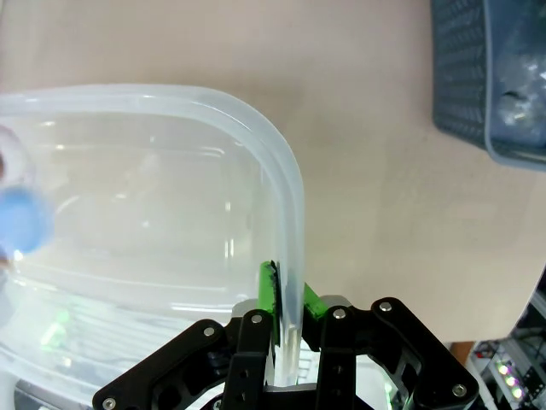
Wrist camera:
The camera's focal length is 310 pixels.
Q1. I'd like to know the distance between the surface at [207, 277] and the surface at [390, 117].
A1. 26.0 cm

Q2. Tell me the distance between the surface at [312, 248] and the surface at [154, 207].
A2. 18.5 cm

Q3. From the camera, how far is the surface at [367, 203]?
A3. 34.1 cm

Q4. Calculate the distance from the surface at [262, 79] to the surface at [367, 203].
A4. 17.8 cm

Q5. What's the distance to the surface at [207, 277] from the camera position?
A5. 31.9 cm

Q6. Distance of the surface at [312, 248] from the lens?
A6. 36.3 cm

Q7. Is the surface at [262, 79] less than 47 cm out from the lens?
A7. yes

